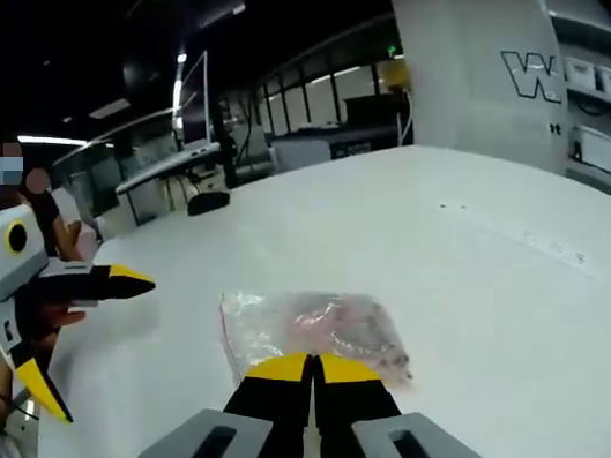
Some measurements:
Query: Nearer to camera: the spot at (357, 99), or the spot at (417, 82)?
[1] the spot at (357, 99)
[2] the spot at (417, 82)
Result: 2
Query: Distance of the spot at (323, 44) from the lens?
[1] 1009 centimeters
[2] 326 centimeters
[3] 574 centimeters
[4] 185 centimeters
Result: 2
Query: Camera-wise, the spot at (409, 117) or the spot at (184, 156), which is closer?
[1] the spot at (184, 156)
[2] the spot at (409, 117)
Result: 1
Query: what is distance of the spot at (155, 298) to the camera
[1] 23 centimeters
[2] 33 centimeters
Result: 1
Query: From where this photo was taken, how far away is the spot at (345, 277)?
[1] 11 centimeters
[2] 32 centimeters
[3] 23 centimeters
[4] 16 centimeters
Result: 3
